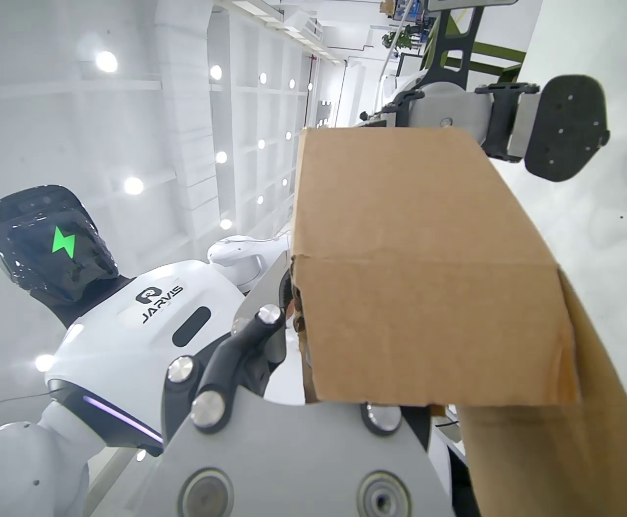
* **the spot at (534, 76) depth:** 36 cm.
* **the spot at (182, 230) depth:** 434 cm.
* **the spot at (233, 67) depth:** 389 cm.
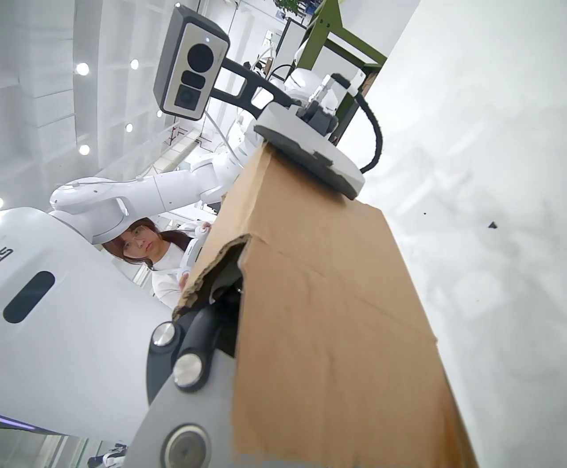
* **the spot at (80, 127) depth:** 336 cm.
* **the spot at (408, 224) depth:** 30 cm.
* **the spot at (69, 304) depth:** 25 cm.
